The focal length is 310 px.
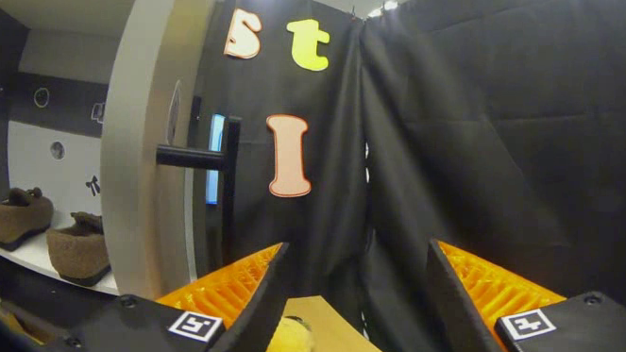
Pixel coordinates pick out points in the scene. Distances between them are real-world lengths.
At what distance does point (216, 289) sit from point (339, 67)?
1.26 meters

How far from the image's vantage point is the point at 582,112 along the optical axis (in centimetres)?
50.3

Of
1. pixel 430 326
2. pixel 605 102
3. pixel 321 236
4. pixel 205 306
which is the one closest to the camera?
pixel 205 306

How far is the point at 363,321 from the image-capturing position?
1141 millimetres

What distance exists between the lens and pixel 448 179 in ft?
2.80

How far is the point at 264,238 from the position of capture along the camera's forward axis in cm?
108.1

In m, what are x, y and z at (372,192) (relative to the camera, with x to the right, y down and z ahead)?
(0.225, 0.077, 1.148)

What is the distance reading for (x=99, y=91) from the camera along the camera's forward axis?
526mm

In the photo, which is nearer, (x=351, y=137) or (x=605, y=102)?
(x=605, y=102)

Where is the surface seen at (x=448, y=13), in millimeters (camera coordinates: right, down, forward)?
(485, -657, 867)

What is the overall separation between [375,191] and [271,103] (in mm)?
536

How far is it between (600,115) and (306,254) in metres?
1.09

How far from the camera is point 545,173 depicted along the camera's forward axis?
1.967 feet

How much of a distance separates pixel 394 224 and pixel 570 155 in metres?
0.63

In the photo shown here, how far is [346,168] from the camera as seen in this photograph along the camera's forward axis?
117.9 centimetres

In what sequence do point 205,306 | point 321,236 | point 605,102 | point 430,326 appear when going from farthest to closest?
point 321,236
point 430,326
point 605,102
point 205,306

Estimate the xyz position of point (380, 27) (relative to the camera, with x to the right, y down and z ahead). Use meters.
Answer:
(0.288, -0.733, 1.158)

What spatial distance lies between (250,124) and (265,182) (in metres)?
0.24

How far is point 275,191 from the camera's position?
3.540 ft

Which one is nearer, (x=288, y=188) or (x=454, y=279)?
(x=454, y=279)

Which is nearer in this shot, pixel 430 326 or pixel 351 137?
pixel 430 326

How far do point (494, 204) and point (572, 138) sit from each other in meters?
0.30

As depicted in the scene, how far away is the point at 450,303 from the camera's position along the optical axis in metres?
0.11
